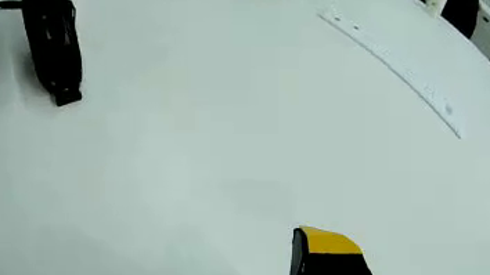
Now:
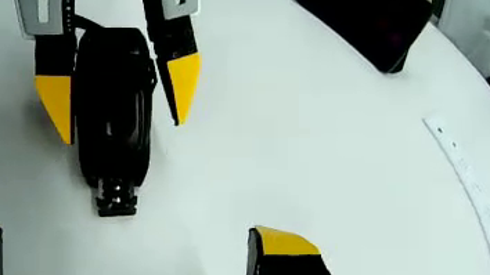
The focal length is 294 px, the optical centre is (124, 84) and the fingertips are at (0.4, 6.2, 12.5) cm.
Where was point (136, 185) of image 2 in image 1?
[78, 82]
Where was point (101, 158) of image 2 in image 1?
[53, 66]
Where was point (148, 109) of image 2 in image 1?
[72, 28]
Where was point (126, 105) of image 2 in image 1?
[57, 21]
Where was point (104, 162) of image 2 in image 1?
[53, 66]
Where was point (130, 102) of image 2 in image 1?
[59, 19]
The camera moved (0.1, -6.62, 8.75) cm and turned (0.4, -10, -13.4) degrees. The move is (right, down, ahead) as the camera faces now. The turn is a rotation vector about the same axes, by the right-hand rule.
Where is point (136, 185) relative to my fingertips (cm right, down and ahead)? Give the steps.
Same point in image 1: (78, 82)
Lens distortion: small
Corrected for the turn = (78, 82) rotated by (-0.4, 10, 13.4) degrees = (131, 80)
Parallax in y = 80 − 185 = -105 px
Pixels from centre = 80 − 84 = -4 px
Depth = (focal length × move down − pixels from centre × move ahead) / parallax = (294 × (-6.62) − (-4) × 8.75) / (-105) = (-1946.28 − (-35)) / (-105) = -1911.28 / (-105) = 18.2 cm
Right of the camera ≈ 0.8 cm
Down from the camera ≈ 6.6 cm
From the fingertips = (right, down, depth) − fingertips = (0.8, 6.6, 18.2) − (0.4, 6.2, 12.5) = (0.4, 0.4, 5.7) cm
Between the fingers? no
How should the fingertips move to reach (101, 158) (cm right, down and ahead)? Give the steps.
Same point in image 1: (53, 66)
Lens distortion: small
Corrected for the turn = (53, 66) rotated by (-0.4, 10, 13.4) degrees = (111, 59)
Parallax in y = 59 − 158 = -99 px
Pixels from centre = 59 − 84 = -25 px
Depth = (focal length × move down − pixels from centre × move ahead) / parallax = (294 × (-6.62) − (-25) × 8.75) / (-99) = (-1946.28 − (-218.75)) / (-99) = -1727.53 / (-99) = 17.4 cm
Right of the camera = (x − centre x) × depth / focal length = (101 − 124) × 17.4 / 294 = -1.4 cm
Down from the camera = (y − centre y) × depth / focal length = (158 − 84) × 17.4 / 294 = 4.4 cm
From the fingertips = (right, down, depth) − fingertips = (-1.4, 4.4, 17.4) − (0.4, 6.2, 12.5) = (-1.8, -1.8, 4.9) cm
Between the fingers? no
